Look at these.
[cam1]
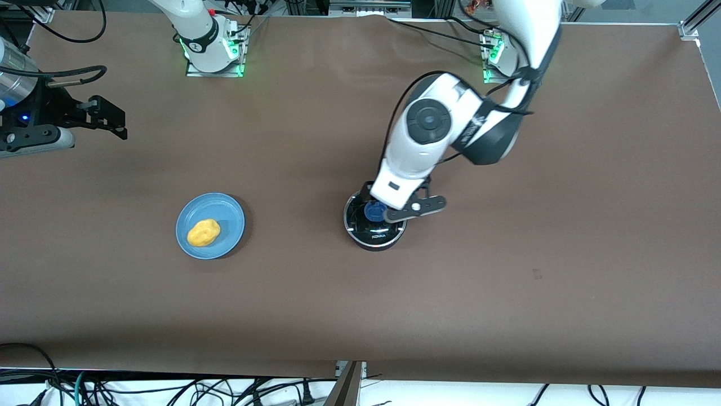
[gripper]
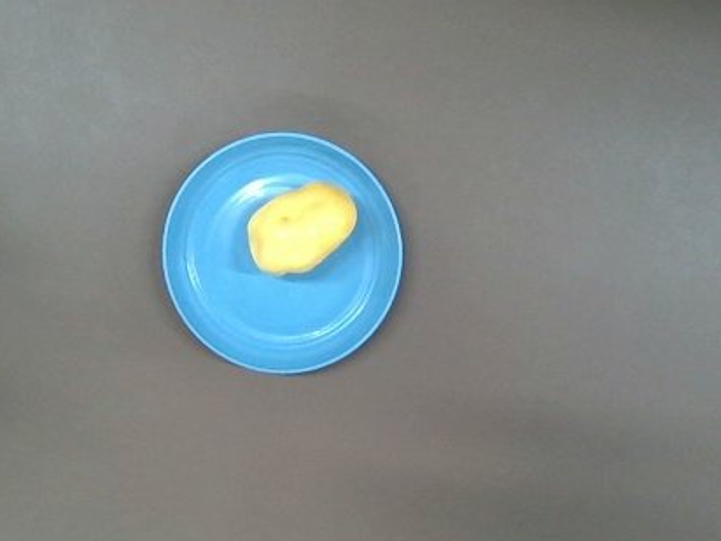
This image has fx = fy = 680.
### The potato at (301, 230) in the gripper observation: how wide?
approx. 6 cm

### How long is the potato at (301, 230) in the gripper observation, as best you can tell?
approx. 9 cm

